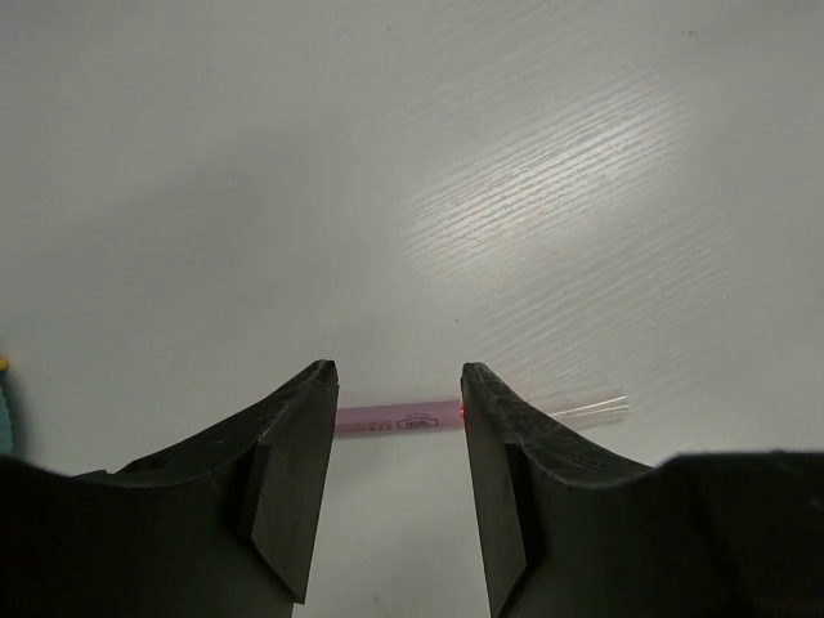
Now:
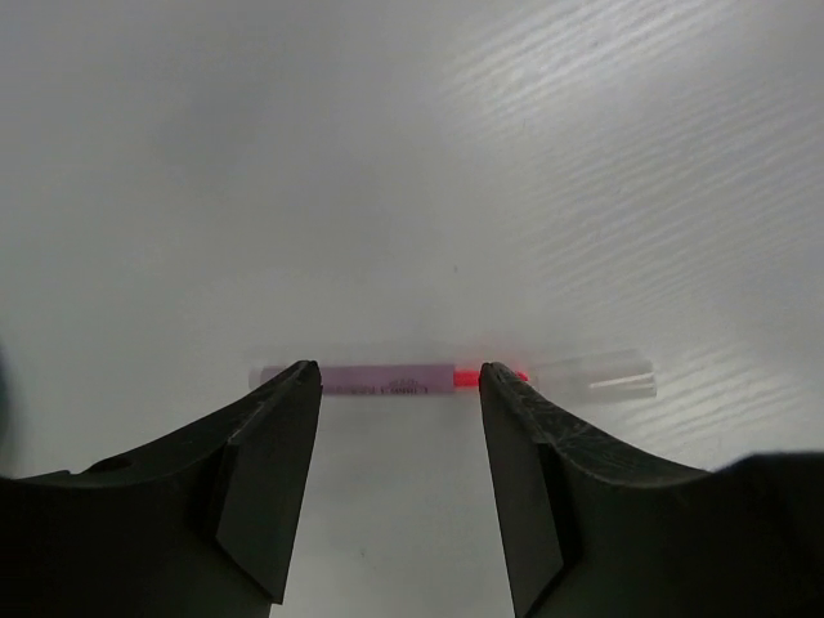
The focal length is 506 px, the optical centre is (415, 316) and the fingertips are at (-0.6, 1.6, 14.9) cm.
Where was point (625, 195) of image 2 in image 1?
[585, 258]
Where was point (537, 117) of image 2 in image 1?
[514, 204]
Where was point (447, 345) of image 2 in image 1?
[452, 383]
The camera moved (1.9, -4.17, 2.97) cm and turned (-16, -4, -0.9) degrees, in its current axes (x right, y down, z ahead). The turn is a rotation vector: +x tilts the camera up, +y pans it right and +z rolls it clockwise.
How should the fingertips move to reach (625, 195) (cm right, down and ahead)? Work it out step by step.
In image 1: (585, 258)
Lens distortion: small
Corrected for the turn = (585, 258) rotated by (16, 4, 0.9) degrees = (642, 105)
Shift in y = 105 - 195 = -90 px
Pixels from centre = 105 - 316 = -211 px
Depth = (focal length · move down - pixels from centre · move ahead) / shift = (506 · (-4.17) - (-211) · 2.97) / (-90) = (-2110.02 - (-626.67)) / (-90) = -1483.35 / (-90) = 16.5 cm
Right of the camera = (x - centre x) · depth / focal length = (625 - 415) · 16.5 / 506 = 6.8 cm
Down from the camera = (y - centre y) · depth / focal length = (195 - 316) · 16.5 / 506 = -3.9 cm
Offset = (right, down, depth) - fingertips = (6.8, -3.9, 16.5) - (-0.6, 1.6, 14.9) = (7.4, -5.5, 1.6) cm
Would closing now pinch that exact spot? no
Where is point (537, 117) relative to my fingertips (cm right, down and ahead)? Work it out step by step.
In image 1: (514, 204)
Lens distortion: small
Corrected for the turn = (514, 204) rotated by (16, 4, 0.9) degrees = (568, 40)
Shift in y = 40 - 117 = -77 px
Pixels from centre = 40 - 316 = -276 px
Depth = (focal length · move down - pixels from centre · move ahead) / shift = (506 · (-4.17) - (-276) · 2.97) / (-77) = (-2110.02 - (-819.72)) / (-77) = -1290.3 / (-77) = 16.8 cm
Right of the camera = (x - centre x) · depth / focal length = (537 - 415) · 16.8 / 506 = 4.1 cm
Down from the camera = (y - centre y) · depth / focal length = (117 - 316) · 16.8 / 506 = -6.6 cm
Offset = (right, down, depth) - fingertips = (4.1, -6.6, 16.8) - (-0.6, 1.6, 14.9) = (4.7, -8.2, 1.9) cm
Would closing now pinch that exact spot? no
